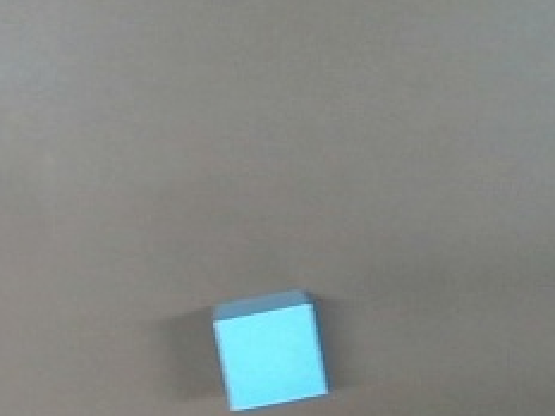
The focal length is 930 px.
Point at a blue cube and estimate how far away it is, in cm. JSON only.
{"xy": [271, 352], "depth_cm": 58.4}
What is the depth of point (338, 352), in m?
0.645
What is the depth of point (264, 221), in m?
0.628
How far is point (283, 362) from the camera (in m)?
0.585
